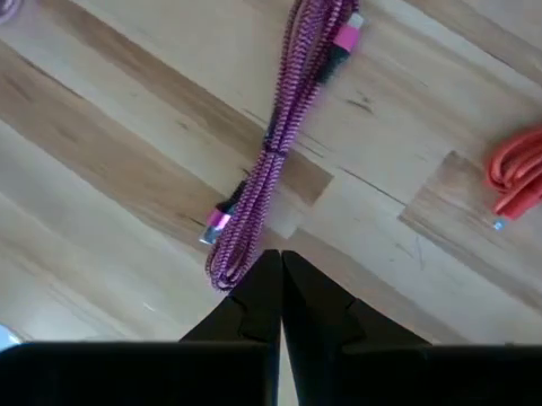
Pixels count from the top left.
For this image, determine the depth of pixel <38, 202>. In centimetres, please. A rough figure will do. 23cm
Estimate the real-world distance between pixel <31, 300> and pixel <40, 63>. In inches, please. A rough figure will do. 6in
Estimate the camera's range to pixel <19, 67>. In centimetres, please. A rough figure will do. 22cm
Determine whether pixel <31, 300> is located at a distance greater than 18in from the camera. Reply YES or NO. NO
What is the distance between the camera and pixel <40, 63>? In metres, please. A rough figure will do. 0.22m
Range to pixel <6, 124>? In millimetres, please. 229mm
